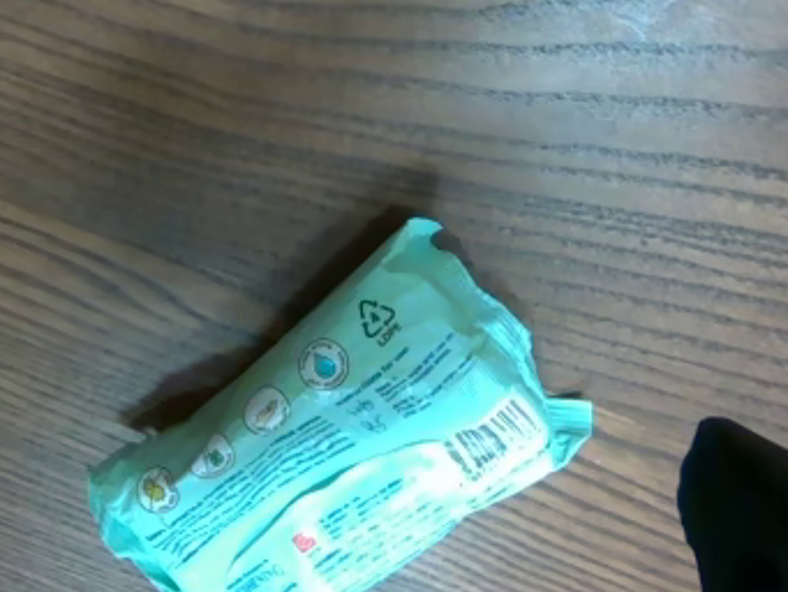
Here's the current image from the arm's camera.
Question: how much to nudge the hand left or right for the green packet at (387, 424)
Answer: right: 0.7 inches

Question: Still short of the green packet at (387, 424) after the jaws advance 5 inches straight ahead?
Answer: no

Question: Check whether the barcode label at (500, 442) sits less than 2.3 inches away from the jaw tips.
Answer: no

